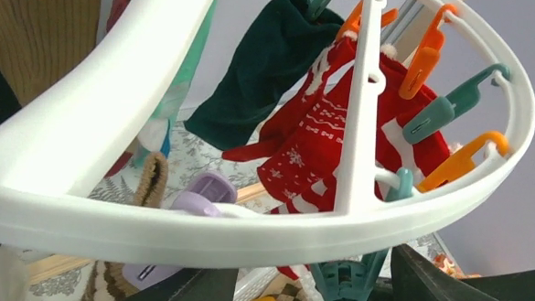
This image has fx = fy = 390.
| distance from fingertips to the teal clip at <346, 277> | 0.018 meters. |
